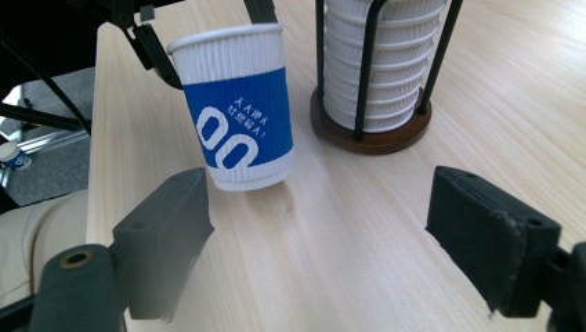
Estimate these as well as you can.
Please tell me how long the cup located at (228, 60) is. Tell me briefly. 8.9 cm, roughly.
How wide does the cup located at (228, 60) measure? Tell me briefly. I'd say 5.6 cm.
